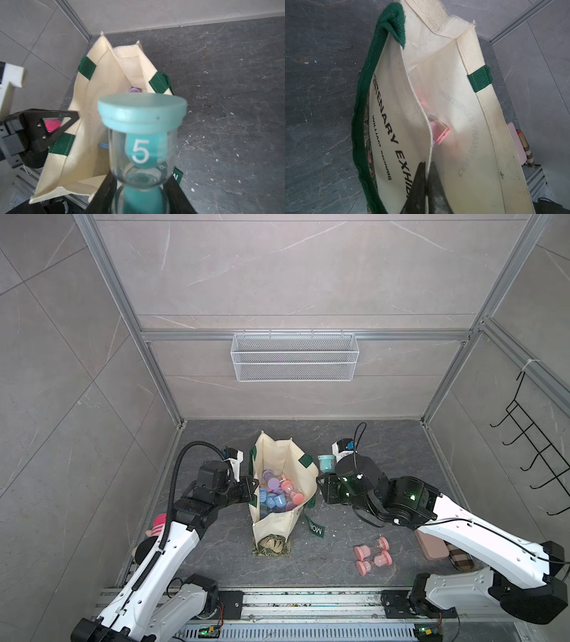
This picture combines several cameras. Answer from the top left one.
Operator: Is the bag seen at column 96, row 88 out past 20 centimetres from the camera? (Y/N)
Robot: Y.
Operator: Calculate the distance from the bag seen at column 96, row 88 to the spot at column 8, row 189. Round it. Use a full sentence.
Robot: The distance from the bag seen at column 96, row 88 to the spot at column 8, row 189 is 64 centimetres.
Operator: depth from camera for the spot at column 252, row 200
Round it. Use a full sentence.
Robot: From the lens, the spot at column 252, row 200 is about 27 centimetres away.
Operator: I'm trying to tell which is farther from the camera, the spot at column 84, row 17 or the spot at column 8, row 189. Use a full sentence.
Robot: Of the spot at column 84, row 17 and the spot at column 8, row 189, the one farther from the camera is the spot at column 84, row 17.
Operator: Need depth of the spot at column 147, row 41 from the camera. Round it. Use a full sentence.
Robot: The z-distance from the camera to the spot at column 147, row 41 is 55 centimetres.
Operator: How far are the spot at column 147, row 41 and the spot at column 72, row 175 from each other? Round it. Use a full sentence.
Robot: The segment joining the spot at column 147, row 41 and the spot at column 72, row 175 has a length of 54 centimetres.
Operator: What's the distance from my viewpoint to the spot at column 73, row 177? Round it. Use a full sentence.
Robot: From the lens, the spot at column 73, row 177 is about 25 centimetres away.
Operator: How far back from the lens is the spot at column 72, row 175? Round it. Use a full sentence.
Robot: The camera is separated from the spot at column 72, row 175 by 25 centimetres.
